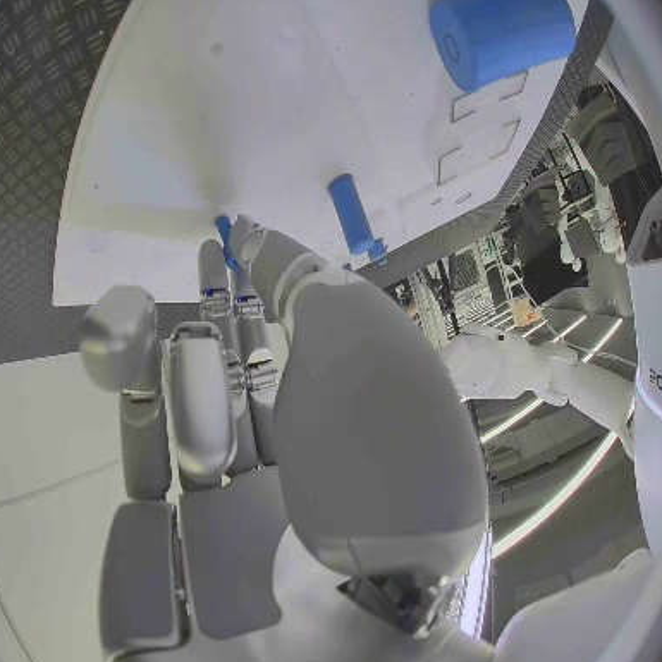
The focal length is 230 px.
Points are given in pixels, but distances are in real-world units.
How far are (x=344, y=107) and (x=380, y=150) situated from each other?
1.81 inches

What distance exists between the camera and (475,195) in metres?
0.25

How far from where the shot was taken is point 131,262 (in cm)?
12.2

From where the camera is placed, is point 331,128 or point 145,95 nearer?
point 145,95

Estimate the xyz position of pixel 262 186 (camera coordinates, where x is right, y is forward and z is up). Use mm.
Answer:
(-40, 125, 70)

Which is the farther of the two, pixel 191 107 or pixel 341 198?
pixel 341 198

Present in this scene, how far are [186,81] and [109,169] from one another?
49 mm

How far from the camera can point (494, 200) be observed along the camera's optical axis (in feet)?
1.03

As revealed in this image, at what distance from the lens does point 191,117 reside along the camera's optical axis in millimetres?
66

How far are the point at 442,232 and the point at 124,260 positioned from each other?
0.46 m

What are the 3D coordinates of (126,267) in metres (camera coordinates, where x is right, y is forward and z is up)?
(-0.147, 0.124, 0.037)

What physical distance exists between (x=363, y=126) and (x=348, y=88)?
0.087 ft

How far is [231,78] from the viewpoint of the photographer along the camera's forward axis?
6.1cm

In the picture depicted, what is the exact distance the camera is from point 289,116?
0.291 ft

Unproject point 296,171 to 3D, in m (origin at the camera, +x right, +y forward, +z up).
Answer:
(-0.019, 0.125, 0.077)

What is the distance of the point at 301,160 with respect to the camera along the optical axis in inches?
4.69

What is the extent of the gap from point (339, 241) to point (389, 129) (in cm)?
13.2

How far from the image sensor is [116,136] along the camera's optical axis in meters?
0.05

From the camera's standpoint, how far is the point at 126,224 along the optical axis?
93mm

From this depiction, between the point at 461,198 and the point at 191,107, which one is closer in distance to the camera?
the point at 191,107

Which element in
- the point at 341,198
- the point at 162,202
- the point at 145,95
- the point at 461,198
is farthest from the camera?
the point at 461,198

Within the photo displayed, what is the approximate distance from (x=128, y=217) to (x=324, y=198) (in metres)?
0.13

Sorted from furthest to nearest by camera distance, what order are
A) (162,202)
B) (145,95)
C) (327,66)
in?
(162,202)
(327,66)
(145,95)
